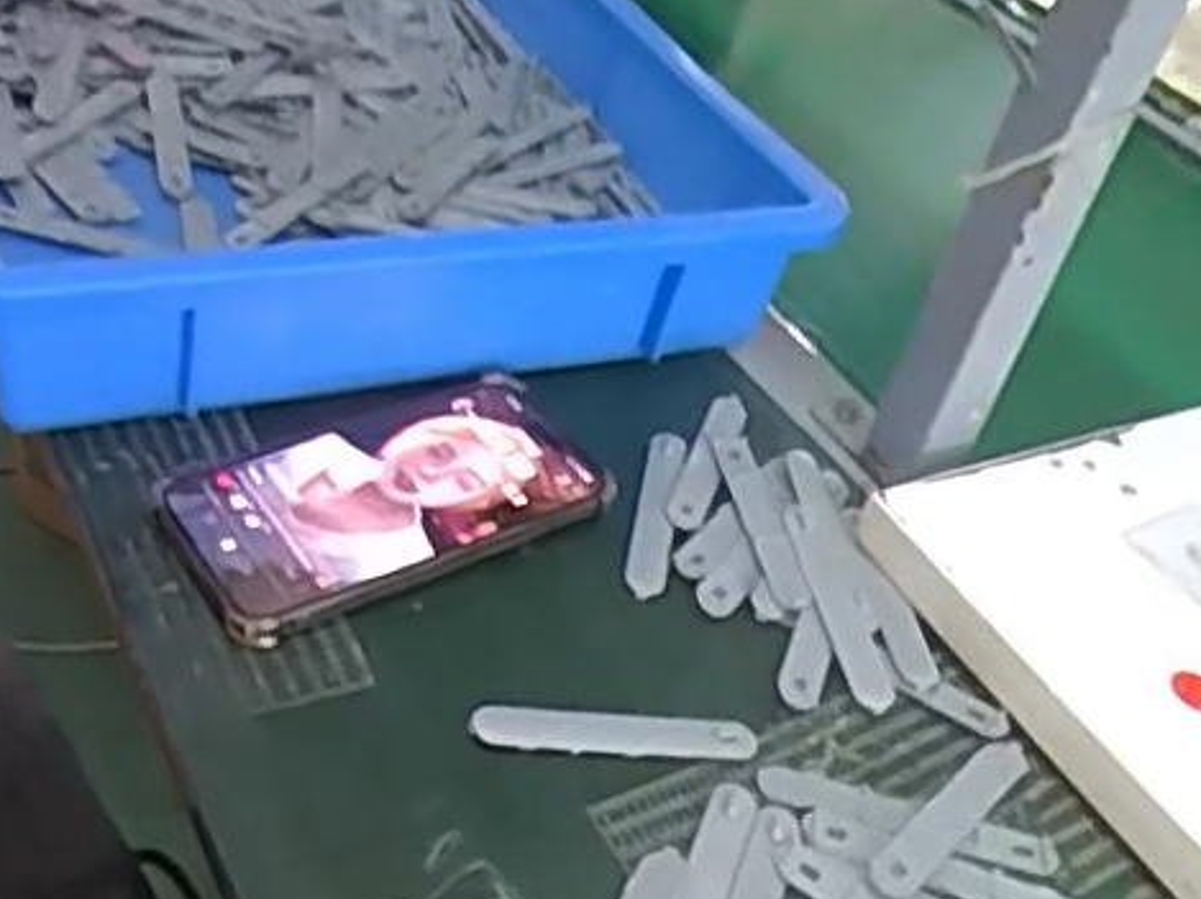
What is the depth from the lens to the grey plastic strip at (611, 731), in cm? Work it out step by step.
Opposite edges: (467, 726), (758, 744)
Real span across the line of sight ≈ 9.7 cm
Apparent span = √((758 − 467)² + (744 − 726)²) = 292 px
Focal length ≈ 1430 px
Depth = focal length × real span / apparent span = 1430 × 9.7 / 292 = 47.5 cm
